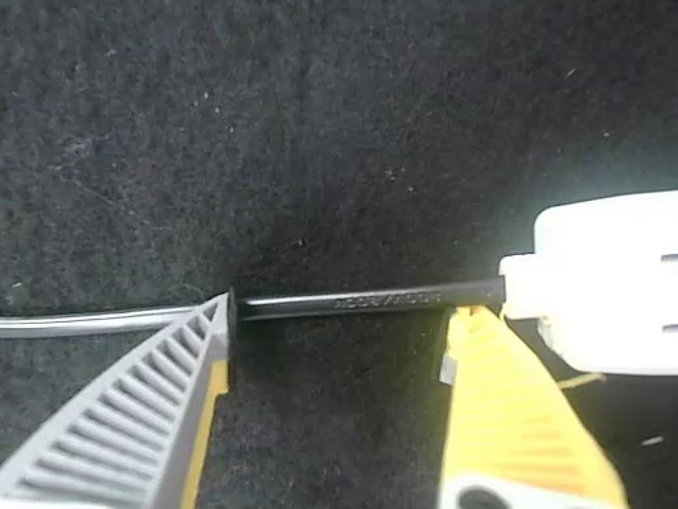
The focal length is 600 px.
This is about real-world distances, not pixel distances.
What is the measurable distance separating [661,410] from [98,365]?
11.5cm

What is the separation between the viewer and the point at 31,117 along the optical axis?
0.115 meters

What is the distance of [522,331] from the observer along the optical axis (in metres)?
0.123

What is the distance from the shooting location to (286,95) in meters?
0.114

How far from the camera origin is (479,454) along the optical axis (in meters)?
0.082

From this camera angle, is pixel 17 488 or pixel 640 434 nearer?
pixel 17 488

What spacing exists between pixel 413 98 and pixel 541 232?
0.112 ft

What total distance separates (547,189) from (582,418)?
4.7 cm

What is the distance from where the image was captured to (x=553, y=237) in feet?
0.359

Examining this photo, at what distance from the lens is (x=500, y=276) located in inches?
4.71

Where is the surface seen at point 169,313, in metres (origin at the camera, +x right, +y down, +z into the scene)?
(-0.035, 0.012, 0.122)

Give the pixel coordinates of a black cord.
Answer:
(350, 302)

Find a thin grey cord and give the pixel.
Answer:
[21,324]

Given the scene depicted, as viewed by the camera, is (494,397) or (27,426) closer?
(494,397)

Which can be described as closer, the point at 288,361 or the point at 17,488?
the point at 17,488

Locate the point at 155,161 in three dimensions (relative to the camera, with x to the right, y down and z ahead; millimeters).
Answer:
(-36, -18, 116)

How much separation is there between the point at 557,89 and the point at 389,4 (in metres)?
0.035

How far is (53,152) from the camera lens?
0.116 metres

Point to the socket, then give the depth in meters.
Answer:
(635, 279), 0.102 meters

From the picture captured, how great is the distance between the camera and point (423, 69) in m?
0.113
